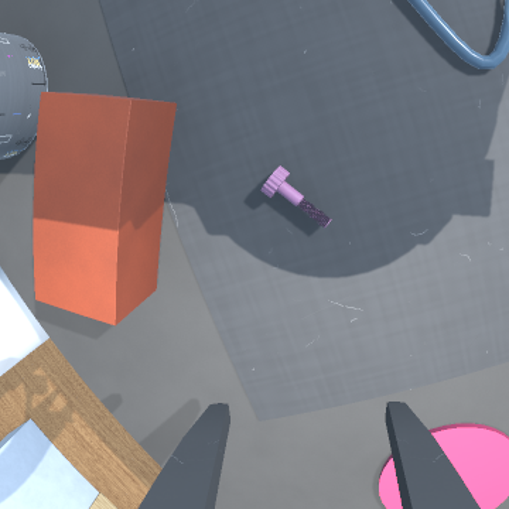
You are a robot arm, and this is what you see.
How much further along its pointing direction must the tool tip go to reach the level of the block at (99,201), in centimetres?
7.5 centimeters
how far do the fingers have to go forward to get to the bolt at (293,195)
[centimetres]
10.2 centimeters
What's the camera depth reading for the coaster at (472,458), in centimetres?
23.4 centimeters
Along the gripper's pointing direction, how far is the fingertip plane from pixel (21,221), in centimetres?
13.1 centimeters
